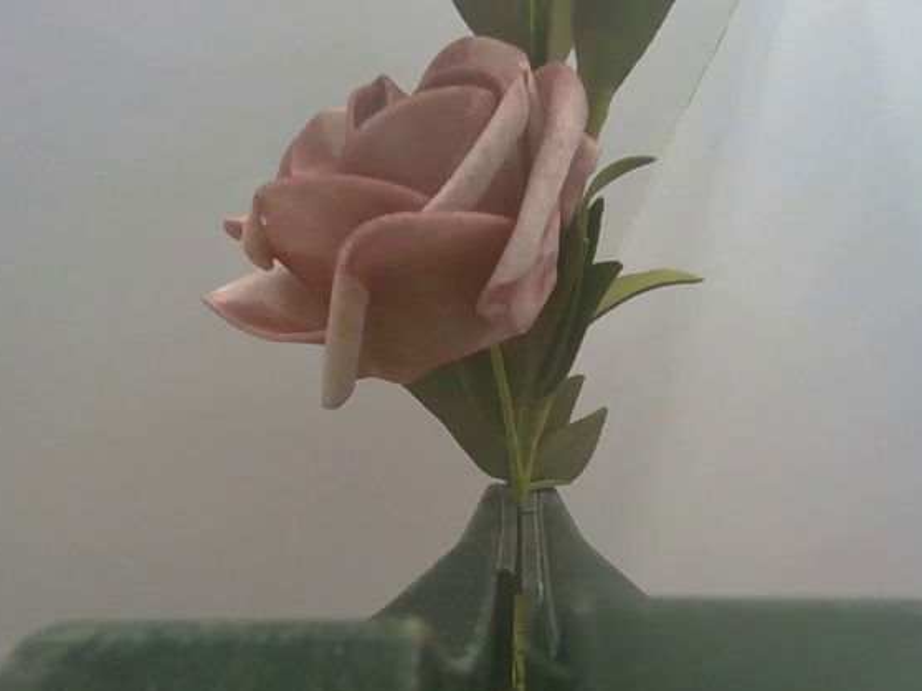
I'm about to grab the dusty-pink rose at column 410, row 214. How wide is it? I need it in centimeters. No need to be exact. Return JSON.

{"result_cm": 5}

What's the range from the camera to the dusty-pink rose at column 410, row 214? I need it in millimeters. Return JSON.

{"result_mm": 85}

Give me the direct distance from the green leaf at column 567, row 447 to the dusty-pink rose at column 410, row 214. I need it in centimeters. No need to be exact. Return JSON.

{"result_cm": 6}

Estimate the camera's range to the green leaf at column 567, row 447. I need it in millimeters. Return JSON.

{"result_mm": 135}

